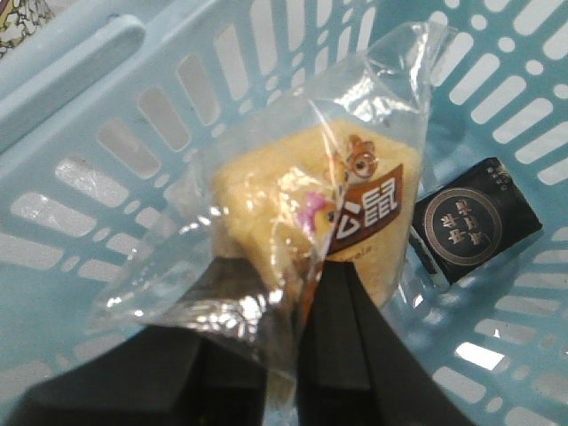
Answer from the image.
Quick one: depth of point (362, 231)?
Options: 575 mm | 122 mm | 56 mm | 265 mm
122 mm
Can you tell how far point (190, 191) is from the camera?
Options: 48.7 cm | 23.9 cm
23.9 cm
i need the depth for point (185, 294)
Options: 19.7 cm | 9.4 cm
9.4 cm
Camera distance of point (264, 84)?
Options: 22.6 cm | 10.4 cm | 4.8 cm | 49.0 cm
22.6 cm
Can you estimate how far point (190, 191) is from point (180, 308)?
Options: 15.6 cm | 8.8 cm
15.6 cm
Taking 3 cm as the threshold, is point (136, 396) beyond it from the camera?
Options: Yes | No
Yes
